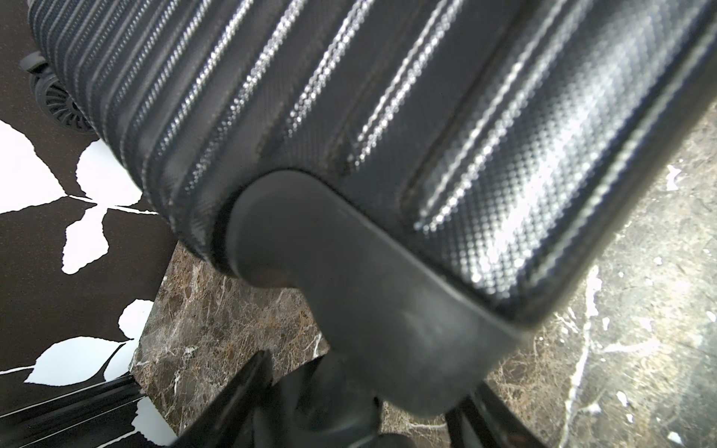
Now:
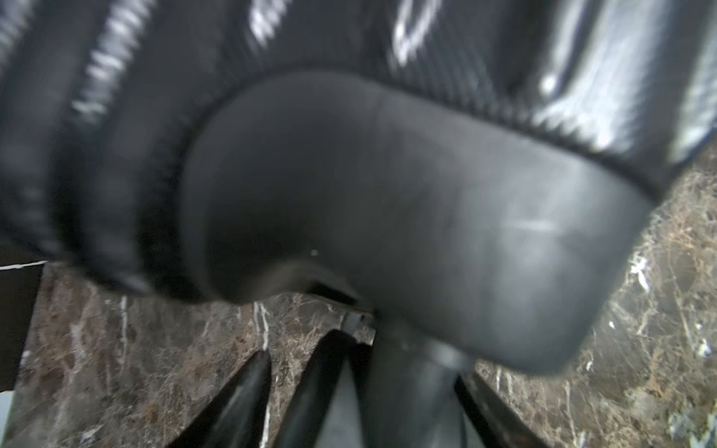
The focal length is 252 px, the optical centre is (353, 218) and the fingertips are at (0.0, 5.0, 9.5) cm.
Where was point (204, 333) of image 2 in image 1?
[278, 300]
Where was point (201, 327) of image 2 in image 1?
[277, 295]
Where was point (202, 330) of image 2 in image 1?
[277, 297]
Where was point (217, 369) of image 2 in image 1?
[282, 333]
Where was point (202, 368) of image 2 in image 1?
[271, 328]
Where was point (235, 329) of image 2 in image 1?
[301, 304]
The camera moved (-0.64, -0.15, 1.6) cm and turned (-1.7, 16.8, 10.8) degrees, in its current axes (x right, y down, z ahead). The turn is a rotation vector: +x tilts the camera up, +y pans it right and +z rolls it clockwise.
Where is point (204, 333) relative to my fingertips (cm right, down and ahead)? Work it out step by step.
Match in image 1: (278, 300)
Lens distortion: small
With the camera's turn undone = (278, 300) rotated by (1.7, -16.8, -10.8) degrees = (208, 324)
Parallax in y = 324 − 333 = -9 px, too small to triangulate
Estimated depth ≈ 27.4 cm
Right of the camera ≈ -16.3 cm
Down from the camera ≈ 11.8 cm
Offset = (right, down, depth) − fingertips = (-16.3, 11.8, 27.4) − (0.0, 5.0, 9.5) = (-16.3, 6.8, 17.9) cm
Between the fingers? no
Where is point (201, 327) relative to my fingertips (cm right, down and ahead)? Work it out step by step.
Match in image 1: (277, 295)
Lens distortion: small
With the camera's turn undone = (277, 295) rotated by (1.7, -16.8, -10.8) degrees = (206, 319)
Parallax in y = 319 − 327 = -8 px, too small to triangulate
Estimated depth ≈ 27.4 cm
Right of the camera ≈ -16.6 cm
Down from the camera ≈ 11.2 cm
Offset = (right, down, depth) − fingertips = (-16.6, 11.2, 27.4) − (0.0, 5.0, 9.5) = (-16.6, 6.2, 17.9) cm
Between the fingers? no
